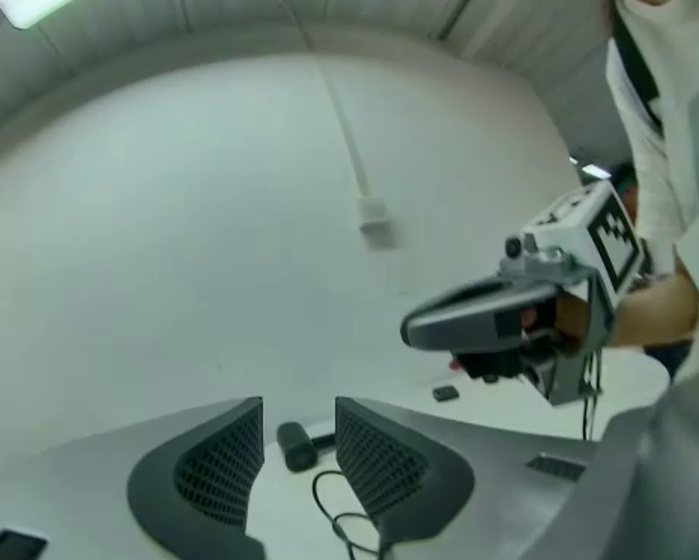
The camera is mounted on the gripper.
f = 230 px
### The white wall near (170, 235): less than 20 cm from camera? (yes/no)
no

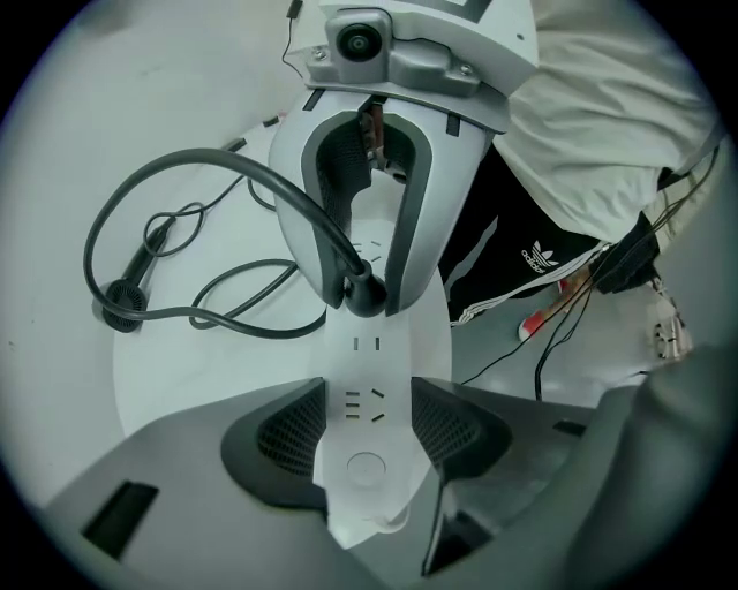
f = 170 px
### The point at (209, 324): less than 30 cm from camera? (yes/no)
yes

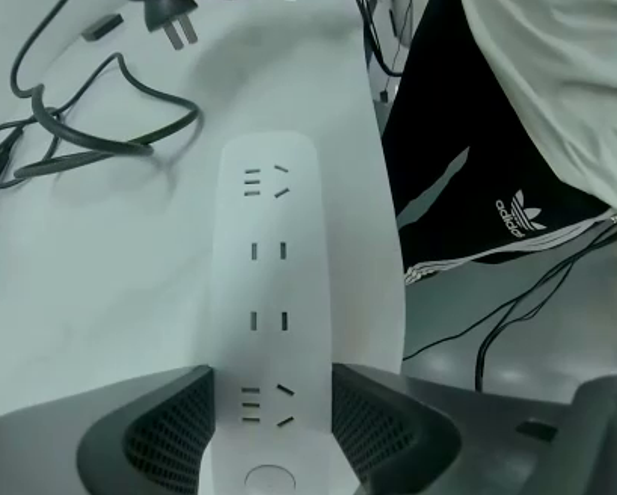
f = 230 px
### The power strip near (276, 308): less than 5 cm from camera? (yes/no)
no

